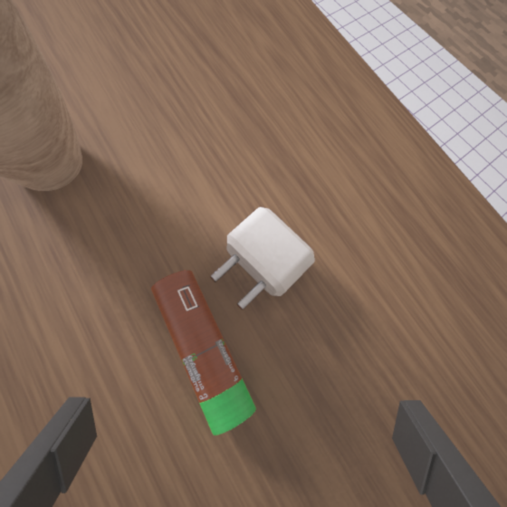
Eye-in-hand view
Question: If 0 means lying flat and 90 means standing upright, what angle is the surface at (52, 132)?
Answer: 83 deg

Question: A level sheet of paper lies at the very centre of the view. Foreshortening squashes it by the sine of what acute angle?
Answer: 71 deg

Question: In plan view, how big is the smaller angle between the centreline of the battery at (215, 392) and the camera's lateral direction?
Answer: 63 deg

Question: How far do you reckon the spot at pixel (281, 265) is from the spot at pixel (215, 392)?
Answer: 62 mm

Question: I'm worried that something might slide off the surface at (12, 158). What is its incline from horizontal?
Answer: 83 deg

